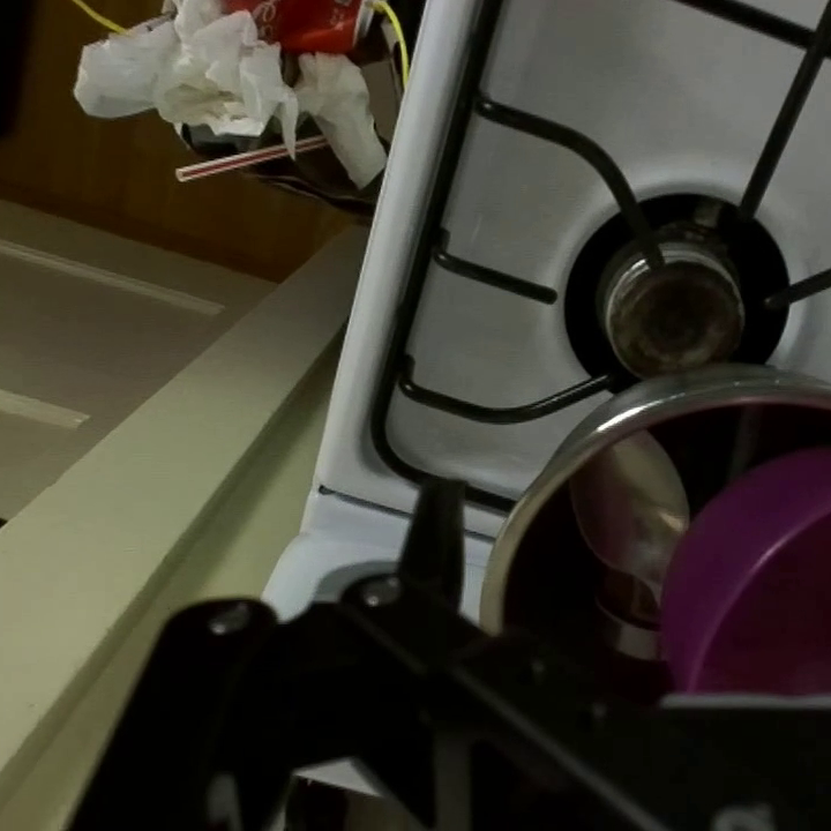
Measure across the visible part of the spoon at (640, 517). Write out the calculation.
Actual size ≈ 3.9 cm
Edge pixels: (591, 549), (683, 491)
Size in the image = √((683 - 591)² + (549 - 491)²) = 109 px
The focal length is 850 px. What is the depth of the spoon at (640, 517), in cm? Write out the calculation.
Distance from the camera = focal length · actual size / size in the image = 850 · 3.9 / 109 = 30.4 cm
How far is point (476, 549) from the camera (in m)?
0.40
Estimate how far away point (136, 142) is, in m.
1.26
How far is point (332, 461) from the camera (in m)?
0.40
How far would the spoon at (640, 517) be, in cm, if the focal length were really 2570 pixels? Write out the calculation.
Distance from the camera = focal length · actual size / size in the image = 2570 · 3.9 / 109 = 92.0 cm
